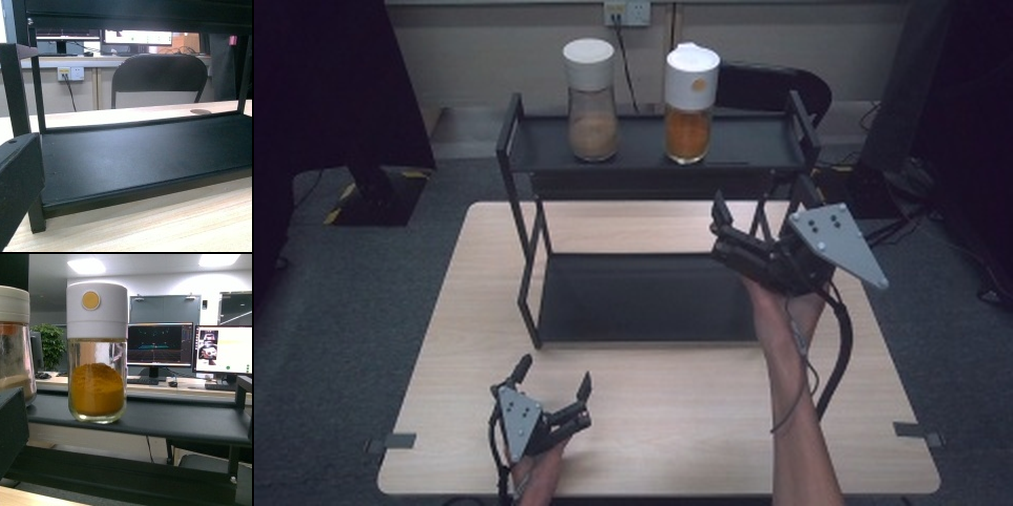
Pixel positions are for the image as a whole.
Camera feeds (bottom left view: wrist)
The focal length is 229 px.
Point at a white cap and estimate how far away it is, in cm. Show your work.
Location: (98, 319)
Edges: (67, 310), (127, 310)
Size in the image = 127 - 67 = 60 px
Physical size: about 6.0 cm
Depth = focal length * physical size / size in the image = 229 * 6.0 / 60 = 22.9 cm
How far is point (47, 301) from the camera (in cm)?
447.7
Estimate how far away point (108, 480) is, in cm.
30.3
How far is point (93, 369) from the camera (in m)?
0.215
